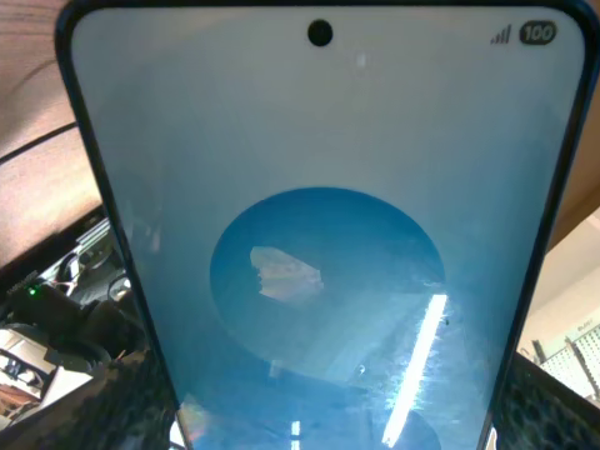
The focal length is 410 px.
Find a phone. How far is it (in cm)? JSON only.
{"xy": [331, 143], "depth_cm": 6.2}
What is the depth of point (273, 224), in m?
0.07
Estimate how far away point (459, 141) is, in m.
0.06
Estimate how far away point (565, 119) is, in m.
0.06
